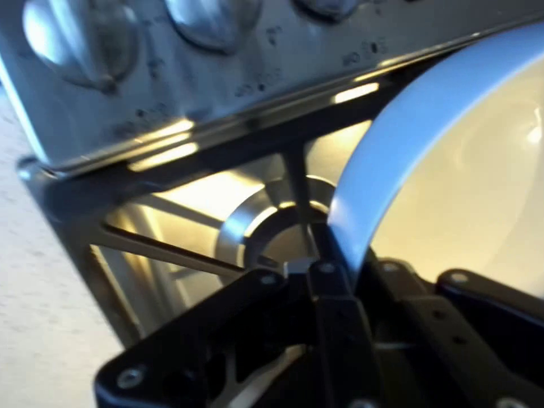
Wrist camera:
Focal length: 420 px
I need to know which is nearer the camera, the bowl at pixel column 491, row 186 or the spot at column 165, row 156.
bowl at pixel column 491, row 186
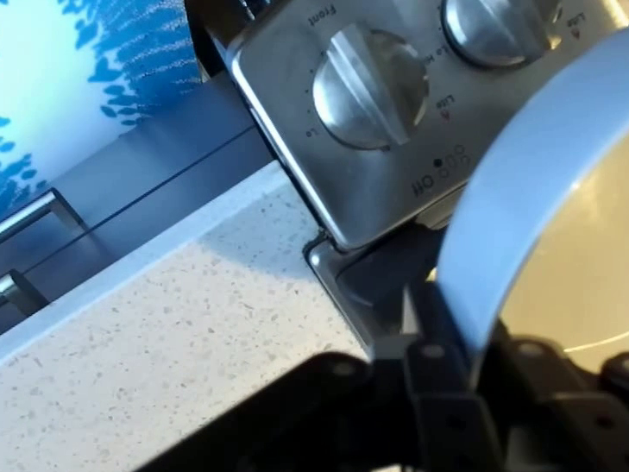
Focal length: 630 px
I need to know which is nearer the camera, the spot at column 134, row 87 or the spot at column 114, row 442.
spot at column 114, row 442
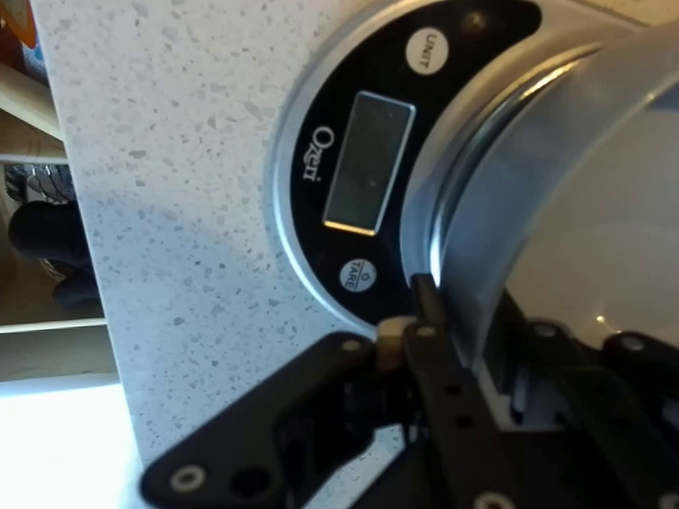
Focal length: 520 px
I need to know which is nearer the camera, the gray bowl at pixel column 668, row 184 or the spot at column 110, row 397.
gray bowl at pixel column 668, row 184
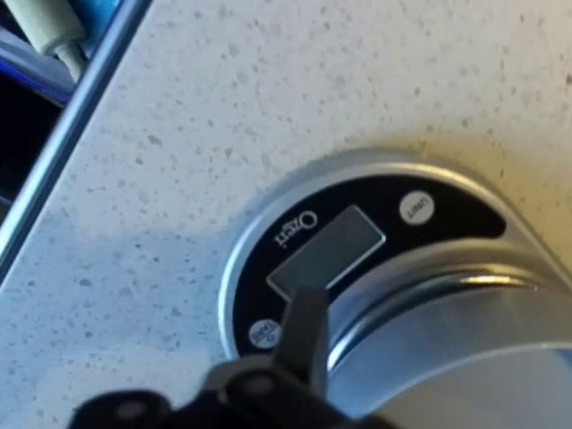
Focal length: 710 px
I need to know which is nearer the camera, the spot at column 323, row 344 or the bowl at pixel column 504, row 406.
spot at column 323, row 344
